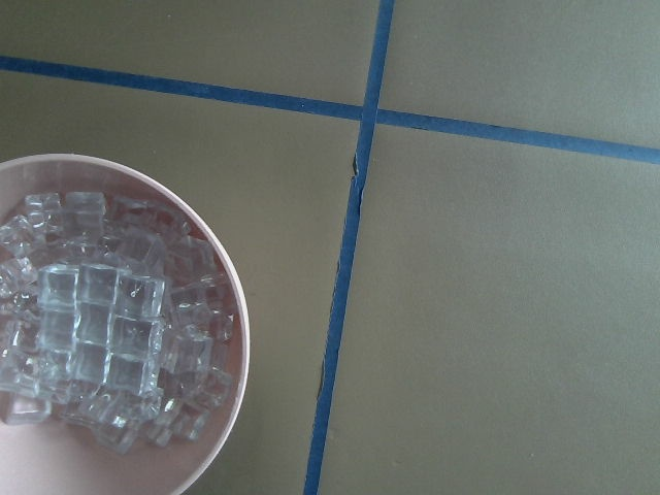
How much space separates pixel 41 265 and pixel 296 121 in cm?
19.2

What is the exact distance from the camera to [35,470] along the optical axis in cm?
29.2

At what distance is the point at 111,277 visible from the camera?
0.292 meters

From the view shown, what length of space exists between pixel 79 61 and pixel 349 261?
0.243m

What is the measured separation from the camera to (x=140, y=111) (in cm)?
34.4

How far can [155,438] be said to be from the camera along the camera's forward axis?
30.2 centimetres

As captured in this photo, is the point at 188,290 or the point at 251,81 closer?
the point at 188,290

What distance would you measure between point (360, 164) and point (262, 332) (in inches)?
5.53

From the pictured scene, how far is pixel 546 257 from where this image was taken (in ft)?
1.112

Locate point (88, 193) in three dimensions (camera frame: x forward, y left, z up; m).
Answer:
(0.292, 0.149, 0.032)

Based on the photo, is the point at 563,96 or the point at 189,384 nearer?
the point at 189,384

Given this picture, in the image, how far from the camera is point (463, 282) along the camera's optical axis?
0.341 m

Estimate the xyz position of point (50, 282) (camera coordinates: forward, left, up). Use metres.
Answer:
(0.293, 0.173, -0.022)

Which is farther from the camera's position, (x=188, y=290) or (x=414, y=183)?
(x=414, y=183)

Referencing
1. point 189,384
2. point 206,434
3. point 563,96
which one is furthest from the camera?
point 563,96

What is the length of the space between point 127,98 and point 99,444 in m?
0.239

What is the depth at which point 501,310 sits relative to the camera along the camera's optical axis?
34.1 cm

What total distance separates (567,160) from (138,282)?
0.983 feet

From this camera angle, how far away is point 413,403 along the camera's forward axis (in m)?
0.345

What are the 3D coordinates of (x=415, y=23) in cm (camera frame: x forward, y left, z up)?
(33.6, -5.9, 15.7)

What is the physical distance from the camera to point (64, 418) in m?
0.309

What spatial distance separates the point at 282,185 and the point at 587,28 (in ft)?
0.790

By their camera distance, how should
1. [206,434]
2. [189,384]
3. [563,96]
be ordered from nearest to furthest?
[206,434] < [189,384] < [563,96]
